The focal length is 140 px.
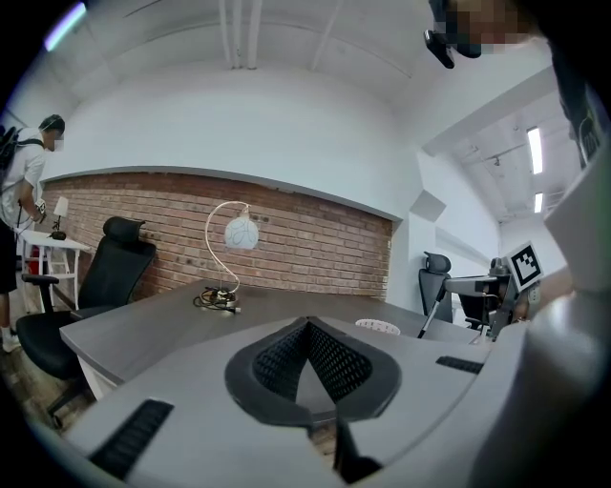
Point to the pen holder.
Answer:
(378, 327)

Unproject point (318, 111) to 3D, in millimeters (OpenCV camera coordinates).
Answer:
(106, -1160, 988)

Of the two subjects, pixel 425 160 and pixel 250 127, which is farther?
pixel 425 160

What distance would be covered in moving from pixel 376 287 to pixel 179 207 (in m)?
1.63

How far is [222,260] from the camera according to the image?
0.84 meters

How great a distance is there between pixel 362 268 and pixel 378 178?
753mm

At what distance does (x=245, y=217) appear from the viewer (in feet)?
1.77

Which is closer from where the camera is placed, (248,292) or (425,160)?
(248,292)

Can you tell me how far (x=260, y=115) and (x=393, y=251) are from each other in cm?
156.2

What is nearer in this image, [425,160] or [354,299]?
[354,299]

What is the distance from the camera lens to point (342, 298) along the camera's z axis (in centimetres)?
88.2

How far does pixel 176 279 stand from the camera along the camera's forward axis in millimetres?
744

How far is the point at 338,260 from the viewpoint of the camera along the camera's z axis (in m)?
1.05

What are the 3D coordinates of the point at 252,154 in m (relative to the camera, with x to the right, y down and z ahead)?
(-0.351, -0.582, 0.821)

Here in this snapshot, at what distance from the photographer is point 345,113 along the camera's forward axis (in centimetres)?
105.8

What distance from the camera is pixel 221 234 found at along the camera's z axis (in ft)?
2.81

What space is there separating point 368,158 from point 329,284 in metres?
1.07

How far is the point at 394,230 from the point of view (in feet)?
3.84
